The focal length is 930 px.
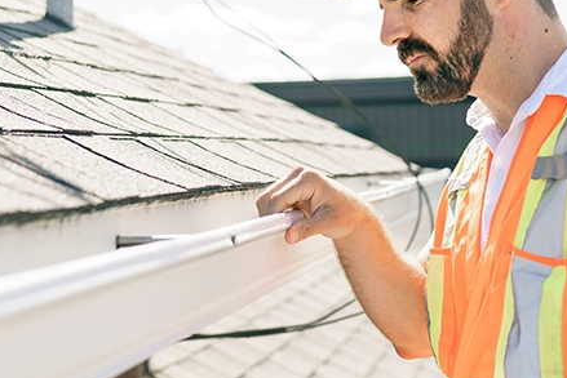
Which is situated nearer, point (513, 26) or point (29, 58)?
point (513, 26)

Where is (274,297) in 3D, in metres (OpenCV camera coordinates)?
(-0.06, 0.80, 6.97)

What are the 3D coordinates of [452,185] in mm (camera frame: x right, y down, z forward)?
(487, -12, 2671)

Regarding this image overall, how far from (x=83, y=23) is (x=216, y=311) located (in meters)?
3.48

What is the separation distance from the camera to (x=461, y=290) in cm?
231

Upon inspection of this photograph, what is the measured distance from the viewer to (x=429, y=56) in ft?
7.59

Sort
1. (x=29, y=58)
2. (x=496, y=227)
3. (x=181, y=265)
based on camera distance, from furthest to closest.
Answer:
(x=29, y=58) > (x=496, y=227) > (x=181, y=265)

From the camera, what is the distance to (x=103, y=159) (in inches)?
80.5

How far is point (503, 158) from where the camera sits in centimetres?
222

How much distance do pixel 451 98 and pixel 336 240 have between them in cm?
54

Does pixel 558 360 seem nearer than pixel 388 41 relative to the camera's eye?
Yes

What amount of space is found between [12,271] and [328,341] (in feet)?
19.4

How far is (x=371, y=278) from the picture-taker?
2.68m

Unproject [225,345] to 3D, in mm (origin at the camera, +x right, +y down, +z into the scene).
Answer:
(-354, 952, 5804)

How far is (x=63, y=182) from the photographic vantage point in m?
1.71

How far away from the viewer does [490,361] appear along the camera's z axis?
1967 mm

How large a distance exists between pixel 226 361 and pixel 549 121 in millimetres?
3814

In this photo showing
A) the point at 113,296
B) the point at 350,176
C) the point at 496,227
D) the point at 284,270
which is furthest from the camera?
the point at 350,176

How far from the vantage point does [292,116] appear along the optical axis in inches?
230

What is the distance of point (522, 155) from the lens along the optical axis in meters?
2.02

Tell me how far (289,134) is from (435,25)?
2.39 meters

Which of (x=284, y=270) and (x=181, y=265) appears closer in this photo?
(x=181, y=265)

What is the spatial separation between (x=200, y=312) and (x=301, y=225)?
24.4 inches
